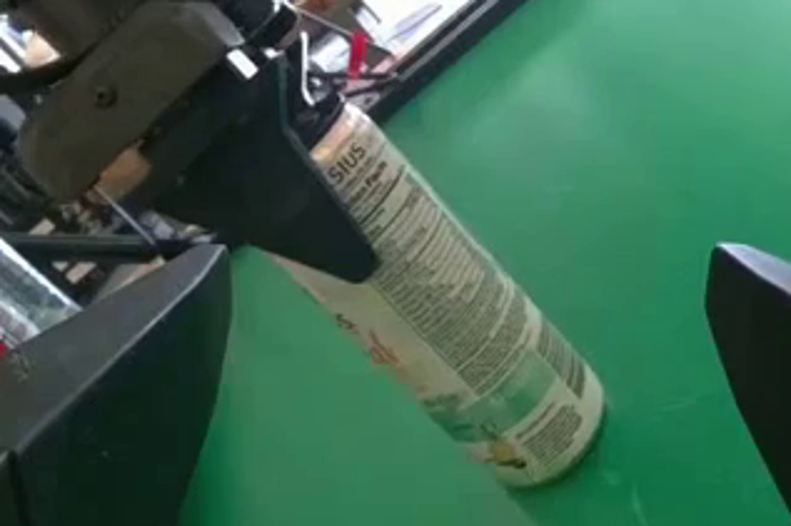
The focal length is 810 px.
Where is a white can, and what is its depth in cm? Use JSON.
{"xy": [442, 317], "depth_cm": 27.6}
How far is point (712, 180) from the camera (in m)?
0.394
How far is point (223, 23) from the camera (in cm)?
19.6
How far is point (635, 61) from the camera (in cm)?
54.1
